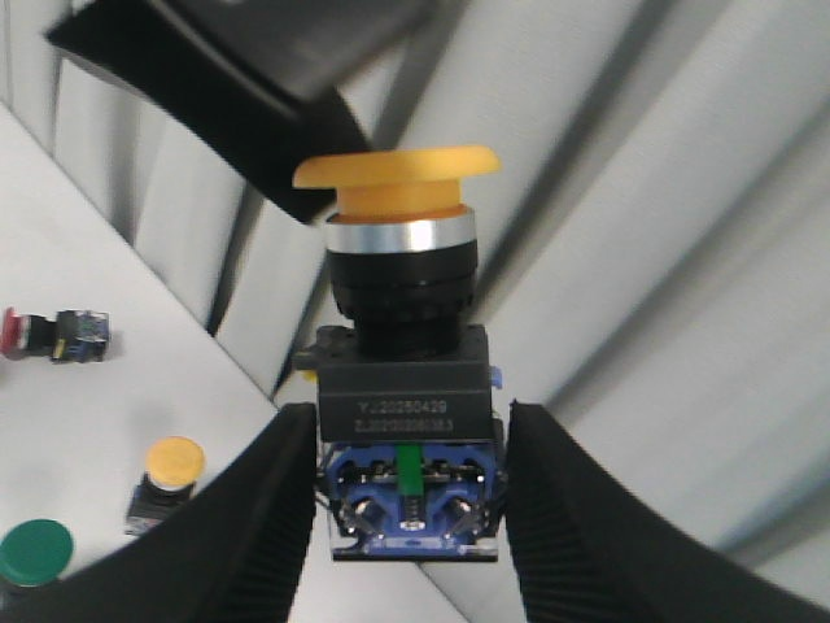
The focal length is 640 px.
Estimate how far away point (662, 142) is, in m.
0.32
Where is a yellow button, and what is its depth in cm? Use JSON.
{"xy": [174, 457], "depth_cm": 44.0}
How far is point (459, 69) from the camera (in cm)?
39.9
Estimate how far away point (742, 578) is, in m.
0.07
